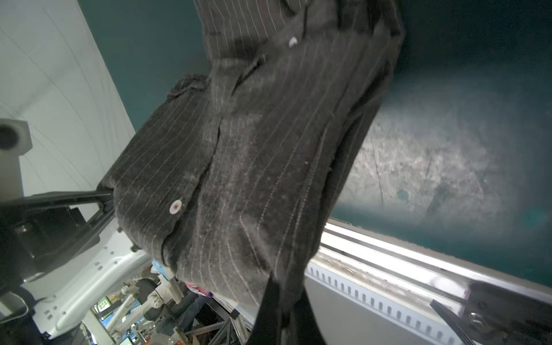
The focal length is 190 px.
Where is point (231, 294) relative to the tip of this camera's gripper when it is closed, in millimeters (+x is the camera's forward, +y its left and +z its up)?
(4, 24, -10)

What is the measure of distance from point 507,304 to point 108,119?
0.83 metres

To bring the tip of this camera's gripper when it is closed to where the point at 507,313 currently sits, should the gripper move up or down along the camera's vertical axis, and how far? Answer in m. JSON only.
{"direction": "down", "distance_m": 0.067}

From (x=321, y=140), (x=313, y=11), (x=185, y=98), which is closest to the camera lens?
(x=321, y=140)

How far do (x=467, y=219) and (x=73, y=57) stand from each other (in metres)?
0.81

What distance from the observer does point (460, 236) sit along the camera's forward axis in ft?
0.59

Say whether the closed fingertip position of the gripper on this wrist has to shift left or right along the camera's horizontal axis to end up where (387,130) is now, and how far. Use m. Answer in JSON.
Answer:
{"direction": "right", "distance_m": 0.101}

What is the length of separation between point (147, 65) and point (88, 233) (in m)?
0.33

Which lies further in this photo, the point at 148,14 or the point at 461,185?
the point at 148,14

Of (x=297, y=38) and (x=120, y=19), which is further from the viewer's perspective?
(x=120, y=19)

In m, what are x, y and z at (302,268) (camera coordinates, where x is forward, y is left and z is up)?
(0.078, -0.009, -0.038)

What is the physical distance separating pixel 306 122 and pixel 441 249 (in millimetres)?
199

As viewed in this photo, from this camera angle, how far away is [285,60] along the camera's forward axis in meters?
0.14

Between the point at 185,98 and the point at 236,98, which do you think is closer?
the point at 236,98

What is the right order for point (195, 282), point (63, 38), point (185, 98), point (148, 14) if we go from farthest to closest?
point (63, 38), point (148, 14), point (185, 98), point (195, 282)

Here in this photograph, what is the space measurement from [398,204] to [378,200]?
0.02 m

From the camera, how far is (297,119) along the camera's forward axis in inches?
4.33

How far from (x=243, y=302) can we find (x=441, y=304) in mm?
247

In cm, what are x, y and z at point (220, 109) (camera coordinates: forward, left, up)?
(16.1, 5.0, 4.5)

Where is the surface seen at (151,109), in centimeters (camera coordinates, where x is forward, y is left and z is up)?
(46.1, 30.9, 13.0)

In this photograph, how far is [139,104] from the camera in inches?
19.54

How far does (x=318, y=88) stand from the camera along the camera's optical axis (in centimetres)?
11.5

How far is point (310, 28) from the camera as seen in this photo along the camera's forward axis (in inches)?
5.75

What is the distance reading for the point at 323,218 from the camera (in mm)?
94

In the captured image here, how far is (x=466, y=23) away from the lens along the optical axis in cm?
12.8

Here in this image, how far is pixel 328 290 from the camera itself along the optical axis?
0.33 m

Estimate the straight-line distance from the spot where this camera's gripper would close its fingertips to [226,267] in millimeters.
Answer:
27
